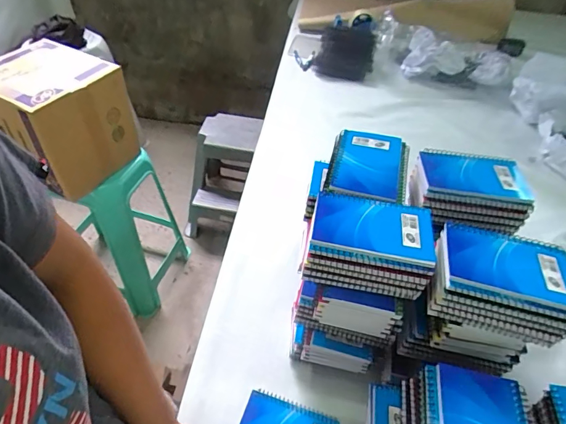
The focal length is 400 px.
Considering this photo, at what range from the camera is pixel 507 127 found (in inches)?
46.22

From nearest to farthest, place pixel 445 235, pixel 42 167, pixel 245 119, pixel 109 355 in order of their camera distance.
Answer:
pixel 42 167
pixel 109 355
pixel 445 235
pixel 245 119

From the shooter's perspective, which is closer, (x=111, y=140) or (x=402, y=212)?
(x=402, y=212)

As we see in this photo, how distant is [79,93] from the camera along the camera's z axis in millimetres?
1058

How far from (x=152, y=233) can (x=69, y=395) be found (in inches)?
64.91

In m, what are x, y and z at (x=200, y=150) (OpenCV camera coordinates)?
(-0.368, -0.275, 1.782)

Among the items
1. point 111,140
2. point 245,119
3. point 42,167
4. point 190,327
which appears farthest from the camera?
point 245,119

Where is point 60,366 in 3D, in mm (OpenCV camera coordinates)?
(-123, 86, 221)

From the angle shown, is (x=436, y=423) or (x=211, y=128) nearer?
(x=436, y=423)

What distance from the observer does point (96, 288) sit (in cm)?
34.4

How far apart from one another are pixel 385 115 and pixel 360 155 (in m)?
0.672

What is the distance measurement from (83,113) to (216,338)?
760 millimetres

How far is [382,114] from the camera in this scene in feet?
3.772

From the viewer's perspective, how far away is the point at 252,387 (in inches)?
23.37

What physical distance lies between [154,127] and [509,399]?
2.273 meters

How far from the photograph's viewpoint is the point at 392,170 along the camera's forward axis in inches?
20.10

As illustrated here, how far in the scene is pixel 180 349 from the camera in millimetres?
1481

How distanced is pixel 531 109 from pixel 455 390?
0.995 m

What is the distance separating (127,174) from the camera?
1329 mm

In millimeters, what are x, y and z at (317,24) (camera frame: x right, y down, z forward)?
(125, -684, 1462)

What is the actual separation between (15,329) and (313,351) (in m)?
0.394

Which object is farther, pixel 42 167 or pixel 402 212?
pixel 402 212

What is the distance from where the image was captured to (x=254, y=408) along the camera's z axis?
1.854 ft
